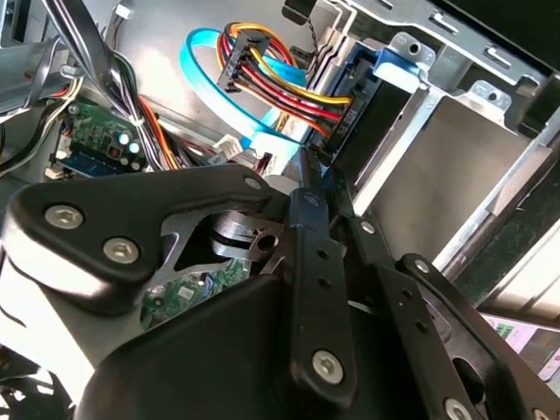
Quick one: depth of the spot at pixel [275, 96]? roughly 14.6 cm
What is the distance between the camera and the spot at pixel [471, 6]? roughly 11.5 cm
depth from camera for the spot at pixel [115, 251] roughly 7.1 cm
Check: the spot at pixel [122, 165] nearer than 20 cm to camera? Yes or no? no
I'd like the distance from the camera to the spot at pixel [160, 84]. roughly 30.1 cm
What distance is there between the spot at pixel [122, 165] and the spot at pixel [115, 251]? roughly 26.0 cm
